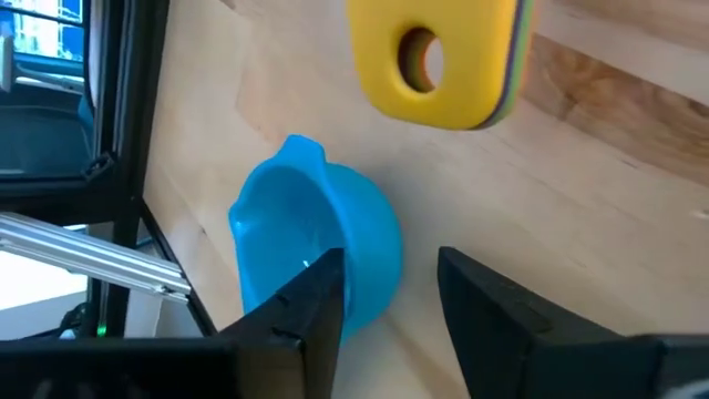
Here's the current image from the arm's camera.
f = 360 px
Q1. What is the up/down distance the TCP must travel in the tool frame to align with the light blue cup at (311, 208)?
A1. up by 0.5 cm

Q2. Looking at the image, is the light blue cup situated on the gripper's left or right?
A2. left

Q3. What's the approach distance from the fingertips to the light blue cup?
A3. 3.0 cm

